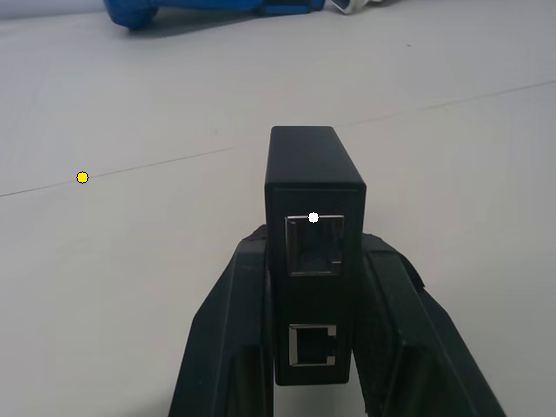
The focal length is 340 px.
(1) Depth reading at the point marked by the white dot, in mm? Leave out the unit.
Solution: 68
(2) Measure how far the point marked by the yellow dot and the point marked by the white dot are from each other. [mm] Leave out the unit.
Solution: 184
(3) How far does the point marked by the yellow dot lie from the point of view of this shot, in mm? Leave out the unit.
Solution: 203
